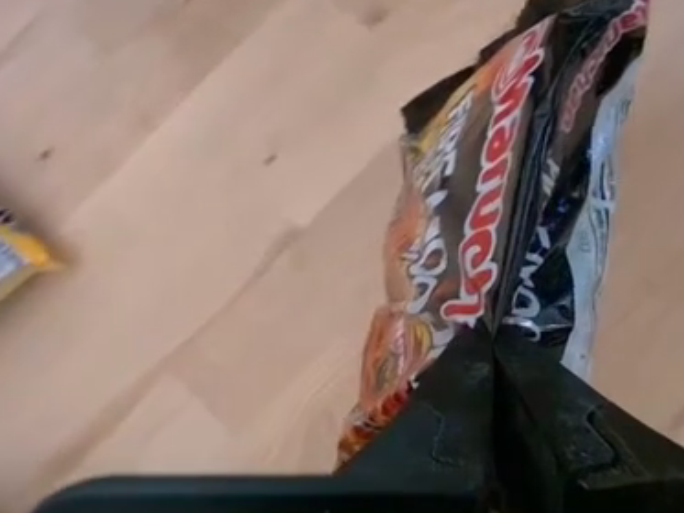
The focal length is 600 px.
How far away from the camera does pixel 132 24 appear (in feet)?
1.070

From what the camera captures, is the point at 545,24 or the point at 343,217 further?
the point at 343,217

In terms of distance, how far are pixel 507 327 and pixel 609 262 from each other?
18.8 cm

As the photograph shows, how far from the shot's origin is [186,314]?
0.300 m

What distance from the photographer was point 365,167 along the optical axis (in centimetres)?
29.1

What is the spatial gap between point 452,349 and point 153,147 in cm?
25.7

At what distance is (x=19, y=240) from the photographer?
0.299 m

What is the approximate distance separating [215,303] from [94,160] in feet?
0.320

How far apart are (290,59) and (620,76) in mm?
220

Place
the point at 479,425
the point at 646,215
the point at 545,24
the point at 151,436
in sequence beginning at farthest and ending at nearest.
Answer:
1. the point at 151,436
2. the point at 646,215
3. the point at 545,24
4. the point at 479,425

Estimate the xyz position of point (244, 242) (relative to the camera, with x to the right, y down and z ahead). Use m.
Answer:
(-0.046, -0.007, 0.298)

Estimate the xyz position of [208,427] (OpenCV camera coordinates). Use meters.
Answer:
(-0.061, 0.080, 0.291)

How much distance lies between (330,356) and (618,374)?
0.437 ft

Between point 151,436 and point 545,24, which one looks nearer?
point 545,24

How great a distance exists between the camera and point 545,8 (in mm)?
132

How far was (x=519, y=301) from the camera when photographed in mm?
101

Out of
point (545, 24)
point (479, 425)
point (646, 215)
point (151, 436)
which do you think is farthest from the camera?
point (151, 436)

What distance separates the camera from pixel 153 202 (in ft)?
1.019

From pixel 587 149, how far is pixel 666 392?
7.51 inches

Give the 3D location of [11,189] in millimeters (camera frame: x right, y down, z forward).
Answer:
(-164, -34, 327)

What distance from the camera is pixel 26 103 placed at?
1.088ft

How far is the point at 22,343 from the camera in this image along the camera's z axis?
31.5 cm

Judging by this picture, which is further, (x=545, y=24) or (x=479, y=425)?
(x=545, y=24)
